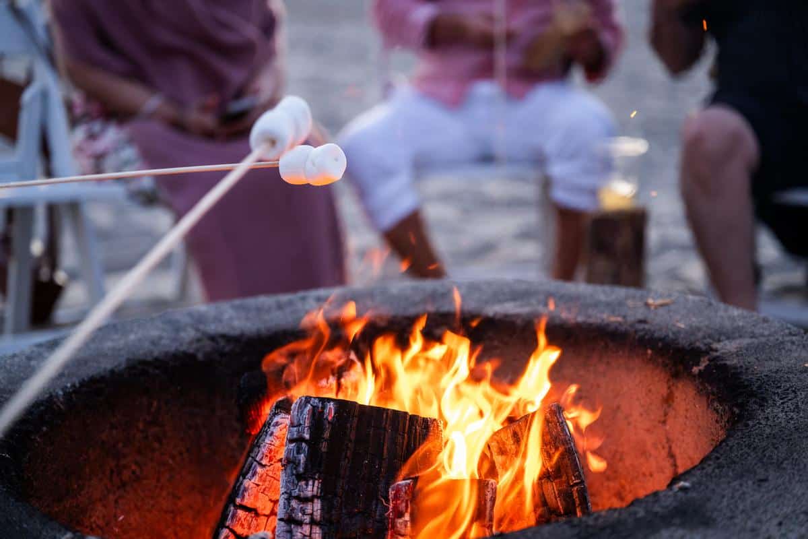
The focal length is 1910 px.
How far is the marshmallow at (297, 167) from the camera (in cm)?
217.6
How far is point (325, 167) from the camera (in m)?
2.154
